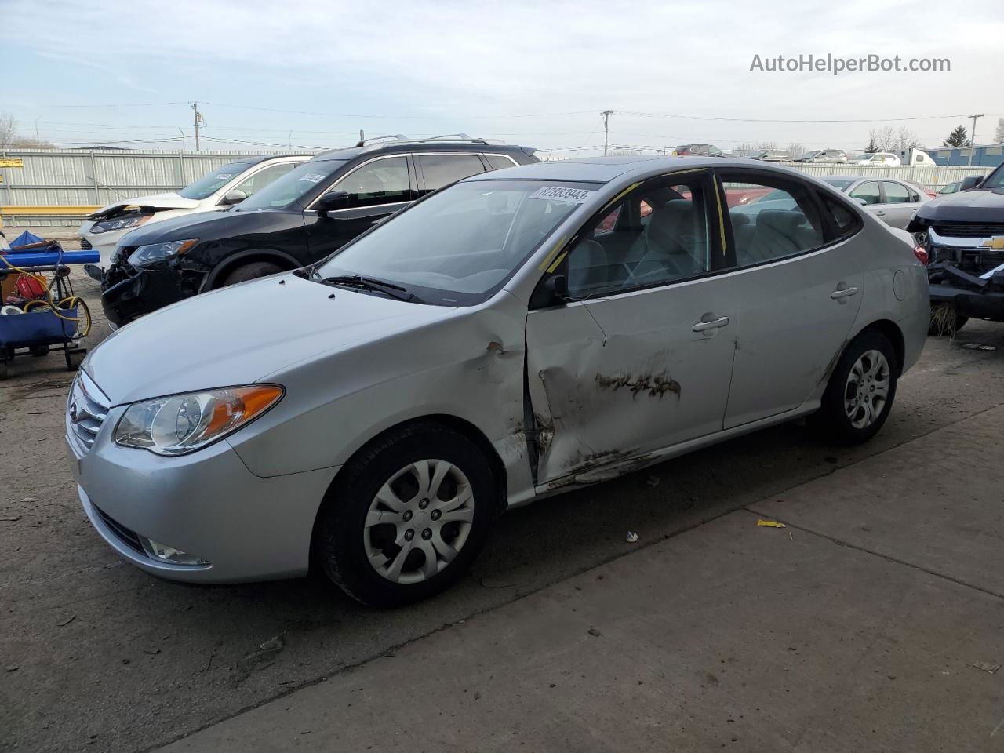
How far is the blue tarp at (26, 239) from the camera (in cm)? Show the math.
Opposite edges: (10, 247), (47, 240)
True span: about 32.5 cm
Apparent span = sqrt((47 - 10)^2 + (247 - 240)^2) = 38 px
Focal length: about 840 px
Depth = focal length * true span / apparent span = 840 * 32.5 / 38 = 718.4 cm
